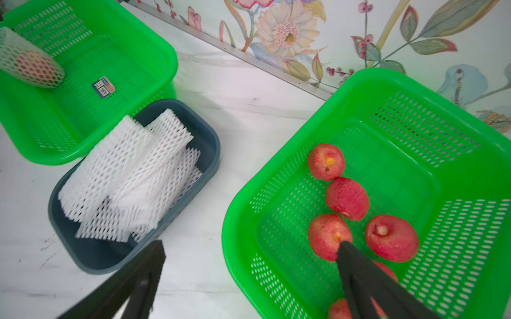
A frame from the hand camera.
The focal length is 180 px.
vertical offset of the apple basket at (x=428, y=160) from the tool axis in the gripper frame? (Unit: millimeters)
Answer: down: 62
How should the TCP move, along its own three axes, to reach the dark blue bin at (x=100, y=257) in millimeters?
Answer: left: 210, down: 146, forward: 98
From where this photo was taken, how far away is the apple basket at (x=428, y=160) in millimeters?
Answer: 313
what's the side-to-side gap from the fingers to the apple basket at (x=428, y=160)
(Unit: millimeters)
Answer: right: 312
